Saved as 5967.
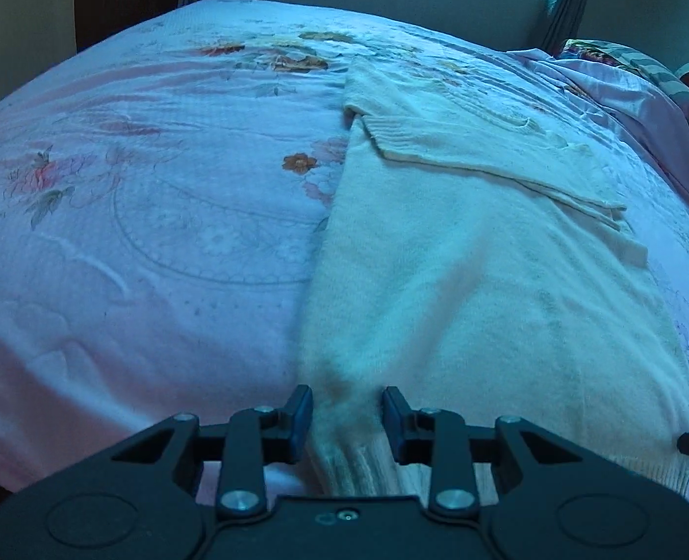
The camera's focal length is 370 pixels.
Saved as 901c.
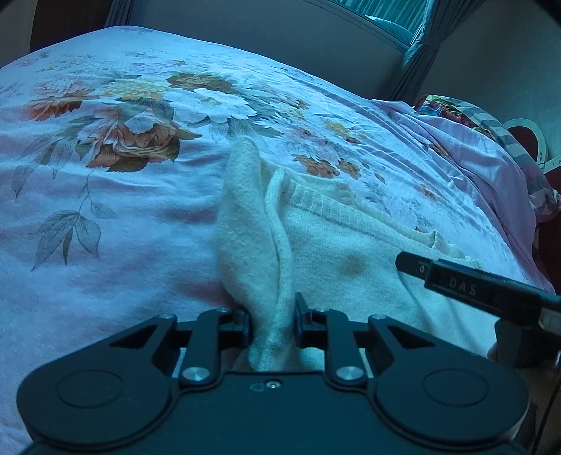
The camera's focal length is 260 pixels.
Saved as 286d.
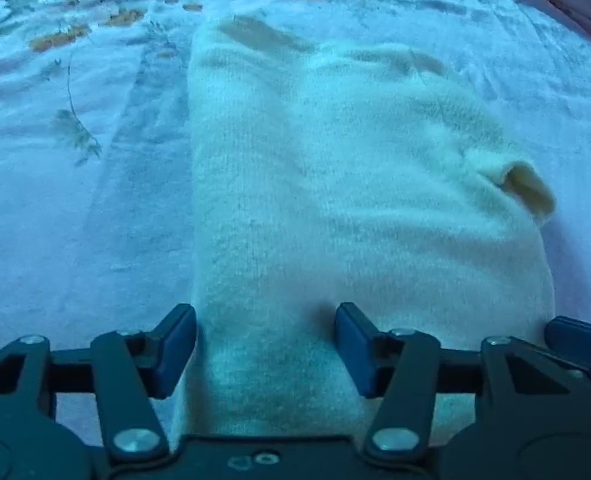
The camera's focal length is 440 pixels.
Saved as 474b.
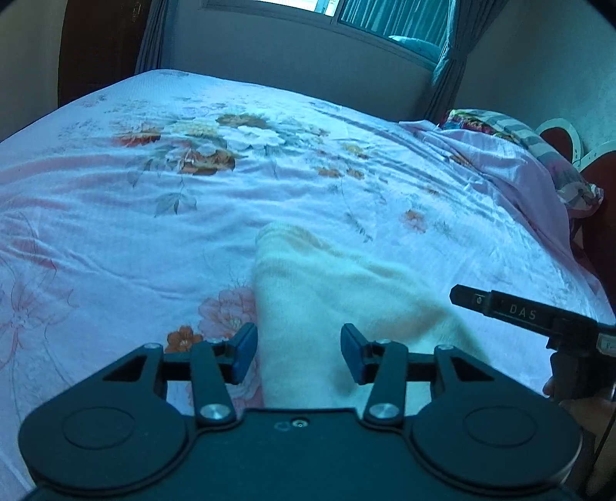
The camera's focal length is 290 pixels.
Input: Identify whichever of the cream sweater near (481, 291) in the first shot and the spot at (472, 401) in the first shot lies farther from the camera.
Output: cream sweater near (481, 291) in the first shot
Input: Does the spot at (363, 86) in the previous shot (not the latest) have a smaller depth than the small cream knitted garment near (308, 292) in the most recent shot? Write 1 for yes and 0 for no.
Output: 0
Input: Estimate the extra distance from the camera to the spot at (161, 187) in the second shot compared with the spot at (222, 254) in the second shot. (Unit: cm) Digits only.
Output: 5
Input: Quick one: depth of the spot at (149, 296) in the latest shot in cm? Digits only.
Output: 22
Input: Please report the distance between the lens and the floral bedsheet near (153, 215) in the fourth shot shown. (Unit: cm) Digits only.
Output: 30
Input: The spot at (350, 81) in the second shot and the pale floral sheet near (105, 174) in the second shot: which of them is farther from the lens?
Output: spot at (350, 81) in the second shot
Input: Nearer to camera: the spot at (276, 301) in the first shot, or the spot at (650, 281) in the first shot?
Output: spot at (276, 301) in the first shot
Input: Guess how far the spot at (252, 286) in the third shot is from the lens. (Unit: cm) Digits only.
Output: 15
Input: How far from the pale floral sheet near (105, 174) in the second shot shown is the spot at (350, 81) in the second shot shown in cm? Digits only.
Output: 178
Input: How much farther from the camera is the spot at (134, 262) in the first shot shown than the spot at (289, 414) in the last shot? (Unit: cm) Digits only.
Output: 14
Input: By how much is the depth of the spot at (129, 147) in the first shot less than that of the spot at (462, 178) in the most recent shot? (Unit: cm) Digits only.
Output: 48
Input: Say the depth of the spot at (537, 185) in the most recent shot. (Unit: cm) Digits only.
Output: 69
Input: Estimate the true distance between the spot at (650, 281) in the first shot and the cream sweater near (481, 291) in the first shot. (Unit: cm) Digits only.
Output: 28
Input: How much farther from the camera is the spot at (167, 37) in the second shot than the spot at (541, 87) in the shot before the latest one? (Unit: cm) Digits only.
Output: 28
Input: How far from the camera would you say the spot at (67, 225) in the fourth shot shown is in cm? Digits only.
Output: 25
